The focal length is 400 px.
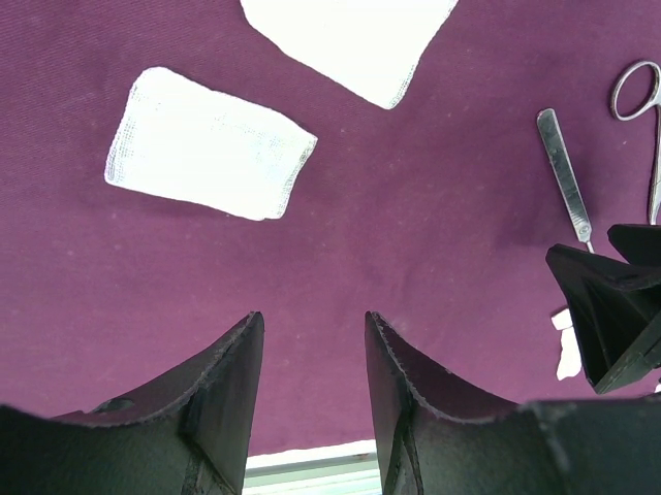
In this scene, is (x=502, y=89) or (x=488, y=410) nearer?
(x=488, y=410)

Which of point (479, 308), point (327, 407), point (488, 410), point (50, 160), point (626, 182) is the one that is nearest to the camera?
point (488, 410)

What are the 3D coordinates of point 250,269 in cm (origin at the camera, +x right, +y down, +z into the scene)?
(-4.3, 0.9, 19.8)

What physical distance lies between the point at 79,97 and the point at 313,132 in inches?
3.24

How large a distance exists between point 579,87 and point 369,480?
390 mm

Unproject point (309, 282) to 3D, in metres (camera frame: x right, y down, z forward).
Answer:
(-0.015, 0.016, 0.212)

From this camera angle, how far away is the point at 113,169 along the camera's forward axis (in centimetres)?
15.1

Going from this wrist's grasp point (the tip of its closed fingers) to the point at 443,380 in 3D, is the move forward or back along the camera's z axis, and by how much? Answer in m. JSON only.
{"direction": "back", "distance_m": 0.064}

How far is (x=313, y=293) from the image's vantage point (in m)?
0.218

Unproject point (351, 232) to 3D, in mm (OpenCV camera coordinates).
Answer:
(7, -9, 198)

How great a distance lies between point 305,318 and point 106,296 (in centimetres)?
10.0

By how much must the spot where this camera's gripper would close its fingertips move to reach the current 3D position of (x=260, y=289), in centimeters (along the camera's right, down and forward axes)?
(-3.1, -0.5, 5.9)

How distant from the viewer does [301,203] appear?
0.596 ft

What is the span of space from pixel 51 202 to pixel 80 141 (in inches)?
1.16

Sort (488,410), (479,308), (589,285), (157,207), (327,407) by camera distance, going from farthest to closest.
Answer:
(327,407), (479,308), (589,285), (157,207), (488,410)

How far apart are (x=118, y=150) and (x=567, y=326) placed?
0.315 metres

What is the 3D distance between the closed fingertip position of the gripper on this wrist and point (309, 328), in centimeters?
8.9

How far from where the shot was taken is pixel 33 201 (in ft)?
0.496

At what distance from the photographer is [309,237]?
0.638 feet

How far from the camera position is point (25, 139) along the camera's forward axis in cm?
13.8

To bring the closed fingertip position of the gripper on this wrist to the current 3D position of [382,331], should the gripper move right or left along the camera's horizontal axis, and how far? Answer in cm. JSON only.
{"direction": "right", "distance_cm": 2.1}

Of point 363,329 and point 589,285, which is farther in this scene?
point 363,329

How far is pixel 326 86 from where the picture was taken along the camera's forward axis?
0.152 m

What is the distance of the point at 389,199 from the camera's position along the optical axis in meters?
0.192

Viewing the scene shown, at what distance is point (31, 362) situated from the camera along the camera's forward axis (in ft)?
0.654

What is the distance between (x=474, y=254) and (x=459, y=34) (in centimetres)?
12.0

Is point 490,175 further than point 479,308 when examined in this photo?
No
